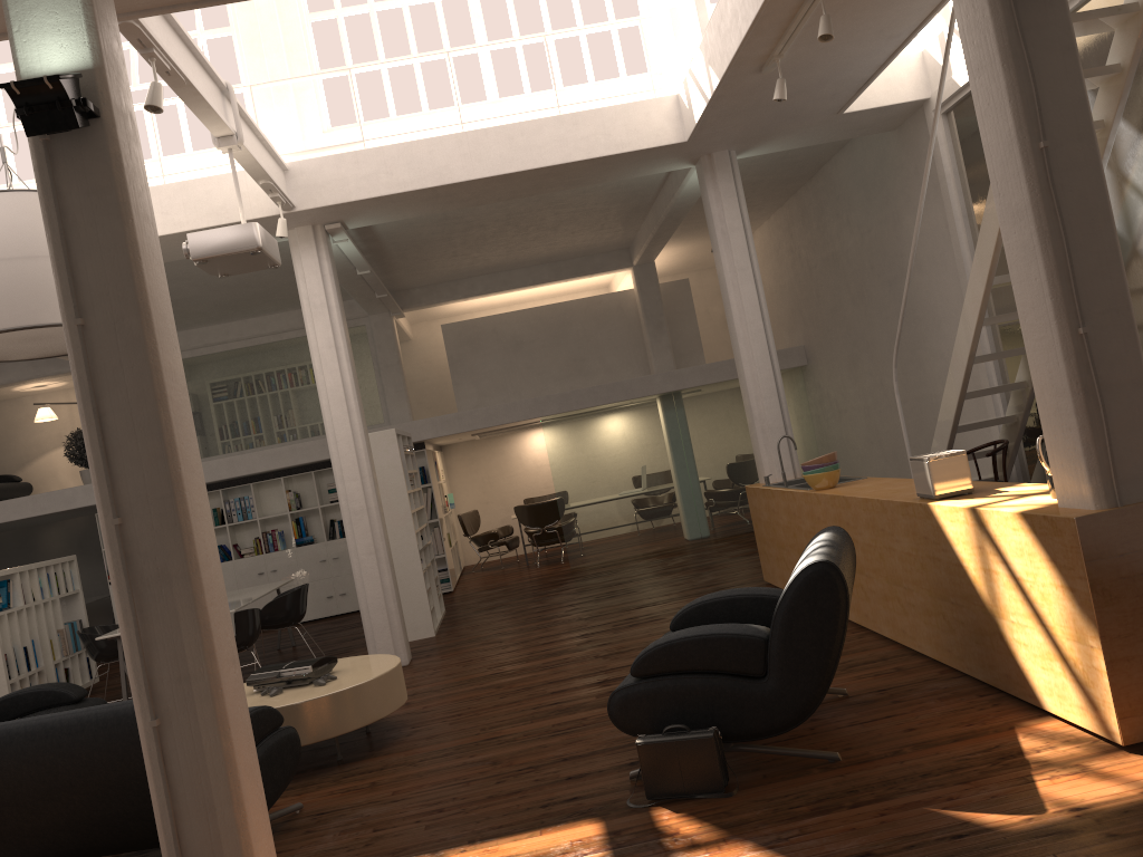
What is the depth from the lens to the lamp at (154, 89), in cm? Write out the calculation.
Opposite edges: (154, 57), (154, 114)
Actual size across the line of sight ≈ 36.5 cm
Size in pixels = 114 - 57 = 57 px
Focal length ≈ 990 px
Distance from the camera = focal length × actual size / size in pixels = 990 × 36.5 / 57 = 633.9 cm
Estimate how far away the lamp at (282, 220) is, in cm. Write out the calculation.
Opposite edges: (279, 202), (279, 238)
Actual size across the line of sight ≈ 35.3 cm
Size in pixels = 238 - 202 = 36 px
Distance from the camera = focal length × actual size / size in pixels = 990 × 35.3 / 36 = 970.8 cm
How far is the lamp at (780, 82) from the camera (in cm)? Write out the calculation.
Opposite edges: (779, 58), (775, 101)
Actual size across the line of sight ≈ 37.2 cm
Size in pixels = √((779 - 775)² + (101 - 58)²) = 43 px
Distance from the camera = focal length × actual size / size in pixels = 990 × 37.2 / 43 = 856.5 cm
